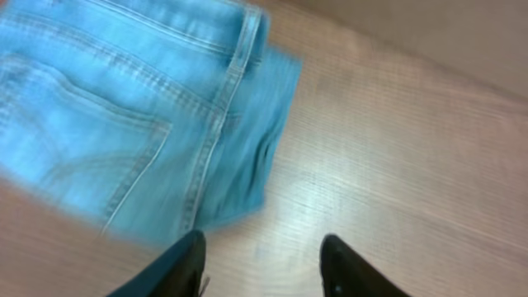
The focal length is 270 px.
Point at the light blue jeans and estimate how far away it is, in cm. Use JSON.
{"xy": [147, 83], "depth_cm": 27.5}
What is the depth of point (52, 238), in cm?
25.7
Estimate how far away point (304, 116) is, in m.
0.283
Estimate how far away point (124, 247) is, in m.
0.261
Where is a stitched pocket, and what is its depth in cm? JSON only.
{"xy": [81, 144], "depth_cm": 26.5}
